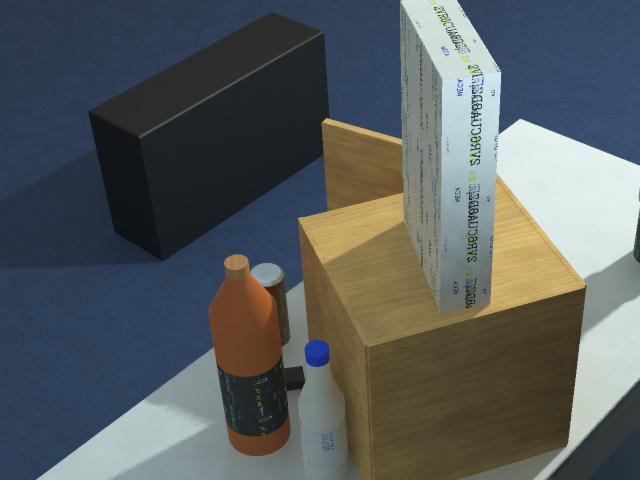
the bottle at (x=322, y=418) depth from viewpoint (m):
1.41
the block at (x=294, y=378) depth from viewpoint (m):
1.63
shallower of point (x=271, y=247) and the box at (x=449, y=149):
box at (x=449, y=149)
point (x=189, y=193) camera depth (m):
2.94
point (x=329, y=447) depth estimate (m):
1.44
